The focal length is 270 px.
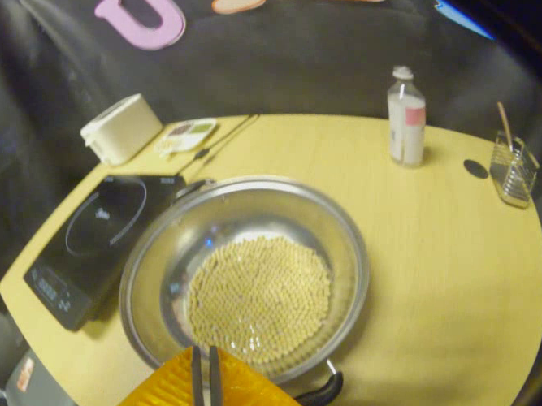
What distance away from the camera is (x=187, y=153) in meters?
0.577

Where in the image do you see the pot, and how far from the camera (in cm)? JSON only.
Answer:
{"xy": [247, 278], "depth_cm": 28.0}

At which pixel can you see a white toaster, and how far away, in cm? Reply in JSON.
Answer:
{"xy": [122, 128], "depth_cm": 57.1}

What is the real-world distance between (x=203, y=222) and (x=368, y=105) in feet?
1.543

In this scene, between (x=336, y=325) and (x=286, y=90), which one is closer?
(x=336, y=325)

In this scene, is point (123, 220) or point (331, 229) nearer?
point (331, 229)

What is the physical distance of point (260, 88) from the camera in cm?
58.5

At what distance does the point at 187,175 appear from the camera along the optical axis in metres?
0.506

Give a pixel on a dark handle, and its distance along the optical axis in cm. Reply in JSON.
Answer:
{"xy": [322, 395], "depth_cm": 16.9}

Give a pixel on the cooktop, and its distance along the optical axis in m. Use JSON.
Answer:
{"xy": [97, 246], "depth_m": 0.300}

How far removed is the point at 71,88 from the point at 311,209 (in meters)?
0.812

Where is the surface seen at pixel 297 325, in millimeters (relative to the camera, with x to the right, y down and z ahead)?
(33, 135, 235)

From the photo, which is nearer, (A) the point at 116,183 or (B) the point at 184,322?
(B) the point at 184,322

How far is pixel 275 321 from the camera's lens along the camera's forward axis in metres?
0.242

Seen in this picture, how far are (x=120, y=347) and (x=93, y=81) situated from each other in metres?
0.792

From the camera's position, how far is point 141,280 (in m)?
0.237

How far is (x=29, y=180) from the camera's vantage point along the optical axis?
0.650 meters

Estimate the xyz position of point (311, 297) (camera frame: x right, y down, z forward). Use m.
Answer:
(0.047, 0.109, 0.256)

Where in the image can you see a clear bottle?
[406,118]

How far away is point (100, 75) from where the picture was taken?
1.850ft

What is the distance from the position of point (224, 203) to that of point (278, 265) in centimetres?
10.4

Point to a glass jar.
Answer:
[511, 166]

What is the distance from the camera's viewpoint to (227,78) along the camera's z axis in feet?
1.910
